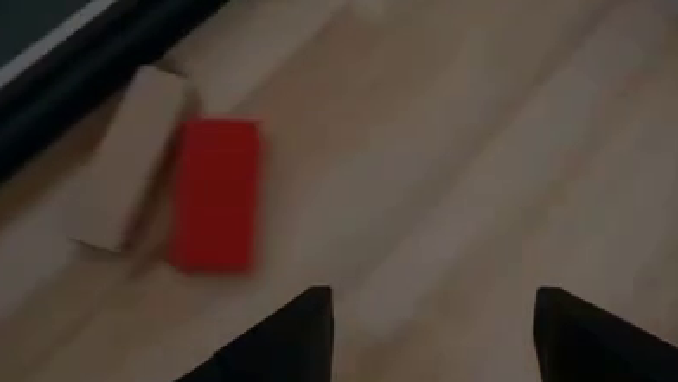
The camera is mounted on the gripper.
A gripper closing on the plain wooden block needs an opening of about 2.7cm.
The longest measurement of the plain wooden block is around 7.7cm.
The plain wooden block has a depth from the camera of 22.0cm.
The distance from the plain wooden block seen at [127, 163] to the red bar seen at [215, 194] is 3.8cm.
